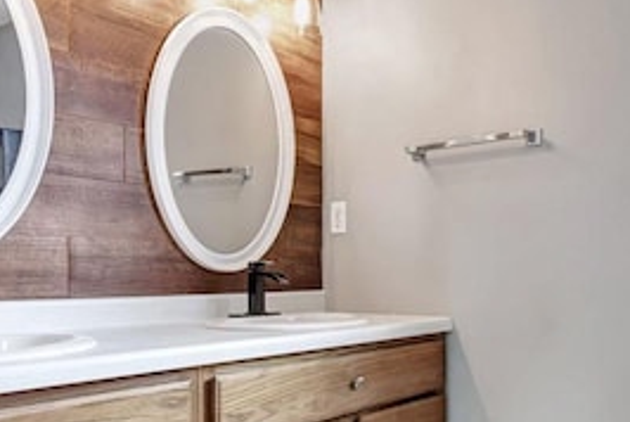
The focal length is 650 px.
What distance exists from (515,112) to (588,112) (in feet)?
0.71

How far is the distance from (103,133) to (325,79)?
0.85 meters

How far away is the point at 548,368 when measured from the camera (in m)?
1.67

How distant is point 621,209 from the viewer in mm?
1566

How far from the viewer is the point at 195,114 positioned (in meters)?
2.00

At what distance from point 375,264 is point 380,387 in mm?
548

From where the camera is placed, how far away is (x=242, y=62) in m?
2.14

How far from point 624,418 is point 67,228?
4.81 ft

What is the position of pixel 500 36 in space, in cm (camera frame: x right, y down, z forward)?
(54, -49, 186)

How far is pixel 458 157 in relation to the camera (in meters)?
1.92

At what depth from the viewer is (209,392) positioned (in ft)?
4.28

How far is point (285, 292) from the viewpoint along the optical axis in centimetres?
218

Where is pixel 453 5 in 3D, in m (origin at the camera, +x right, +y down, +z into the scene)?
(0.43, -0.61, 1.98)

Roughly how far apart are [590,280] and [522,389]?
367 millimetres

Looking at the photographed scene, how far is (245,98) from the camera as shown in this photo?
2.13 m

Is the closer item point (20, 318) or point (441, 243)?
point (20, 318)

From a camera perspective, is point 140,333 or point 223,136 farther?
point 223,136

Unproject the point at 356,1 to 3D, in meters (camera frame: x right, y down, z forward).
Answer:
(0.16, -0.70, 2.29)

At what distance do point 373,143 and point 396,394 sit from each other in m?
0.85

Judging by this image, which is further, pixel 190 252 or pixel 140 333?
pixel 190 252

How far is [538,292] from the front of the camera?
5.60 feet
